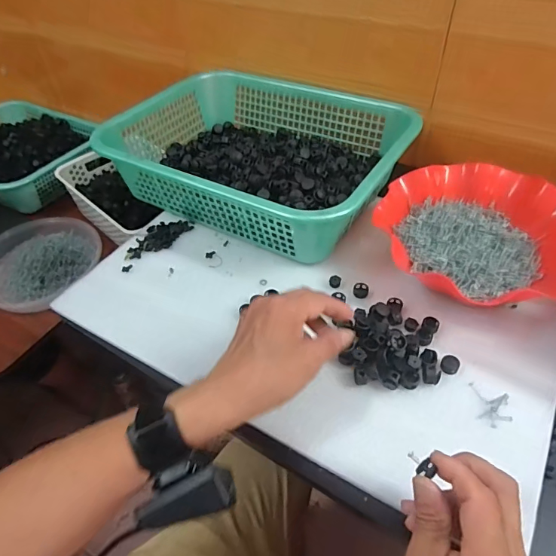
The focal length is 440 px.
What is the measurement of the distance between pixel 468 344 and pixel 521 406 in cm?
7.4

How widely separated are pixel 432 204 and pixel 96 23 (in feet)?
3.445

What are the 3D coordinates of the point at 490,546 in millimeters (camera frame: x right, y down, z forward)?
(125, 157, 259)

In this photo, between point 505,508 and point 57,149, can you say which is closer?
point 505,508

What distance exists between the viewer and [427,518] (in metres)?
0.291

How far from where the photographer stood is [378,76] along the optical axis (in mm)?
687

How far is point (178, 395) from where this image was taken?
34.1 cm

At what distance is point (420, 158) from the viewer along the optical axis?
70.5cm

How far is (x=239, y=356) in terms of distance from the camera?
13.55 inches

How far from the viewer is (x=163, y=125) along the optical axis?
692 mm

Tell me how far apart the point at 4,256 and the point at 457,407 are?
886 millimetres

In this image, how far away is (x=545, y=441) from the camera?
381 millimetres

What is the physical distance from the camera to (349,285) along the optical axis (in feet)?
1.699

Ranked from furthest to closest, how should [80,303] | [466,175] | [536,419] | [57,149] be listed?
1. [57,149]
2. [466,175]
3. [80,303]
4. [536,419]

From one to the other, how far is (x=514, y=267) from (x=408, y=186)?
0.159m

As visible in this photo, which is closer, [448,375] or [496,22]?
[448,375]

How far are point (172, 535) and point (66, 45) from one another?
121.6cm

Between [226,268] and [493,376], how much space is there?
12.49 inches

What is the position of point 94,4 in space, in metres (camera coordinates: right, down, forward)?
(-0.451, -0.674, 1.071)

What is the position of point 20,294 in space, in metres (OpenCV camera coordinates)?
(-0.484, 0.030, 0.821)

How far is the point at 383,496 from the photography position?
36.0 centimetres

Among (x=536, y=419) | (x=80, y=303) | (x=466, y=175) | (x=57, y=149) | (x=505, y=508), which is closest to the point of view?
(x=505, y=508)

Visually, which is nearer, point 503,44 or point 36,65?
point 503,44
